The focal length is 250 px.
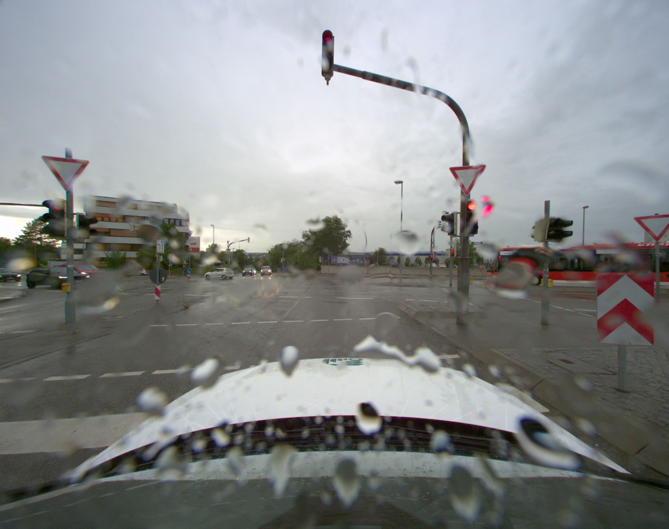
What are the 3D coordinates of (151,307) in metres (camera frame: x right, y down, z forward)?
(-6.48, 1.52, 8.64)

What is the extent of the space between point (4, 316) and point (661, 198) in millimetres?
16207

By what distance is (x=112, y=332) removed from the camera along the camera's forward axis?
5.93m

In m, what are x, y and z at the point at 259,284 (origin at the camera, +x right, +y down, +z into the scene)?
(-7.33, 1.89, 22.98)

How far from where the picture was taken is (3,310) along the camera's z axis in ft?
32.5

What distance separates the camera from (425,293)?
13891 millimetres

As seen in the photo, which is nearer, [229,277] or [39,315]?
[39,315]

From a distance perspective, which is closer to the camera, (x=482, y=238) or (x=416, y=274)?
(x=482, y=238)

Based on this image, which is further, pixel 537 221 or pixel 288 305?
pixel 288 305

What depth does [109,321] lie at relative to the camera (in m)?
6.59

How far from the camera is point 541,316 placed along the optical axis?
2997 mm

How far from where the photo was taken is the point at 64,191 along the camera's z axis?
18.7ft

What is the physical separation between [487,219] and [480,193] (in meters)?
0.67

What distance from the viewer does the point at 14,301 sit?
12.3m

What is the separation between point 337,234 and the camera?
49.3 m

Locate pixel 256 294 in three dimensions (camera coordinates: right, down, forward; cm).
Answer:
(-463, 174, 1402)

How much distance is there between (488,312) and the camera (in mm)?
8163

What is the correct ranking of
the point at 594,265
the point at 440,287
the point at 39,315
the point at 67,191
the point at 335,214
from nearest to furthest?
the point at 67,191 < the point at 39,315 < the point at 440,287 < the point at 594,265 < the point at 335,214

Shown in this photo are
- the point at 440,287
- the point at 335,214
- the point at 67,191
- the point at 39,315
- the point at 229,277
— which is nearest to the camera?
the point at 67,191

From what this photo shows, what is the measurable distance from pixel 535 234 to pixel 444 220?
2708mm

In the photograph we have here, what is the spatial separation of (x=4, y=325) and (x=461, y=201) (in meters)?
13.1

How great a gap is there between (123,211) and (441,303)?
2795 inches

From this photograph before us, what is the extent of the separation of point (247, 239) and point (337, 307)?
1450 inches
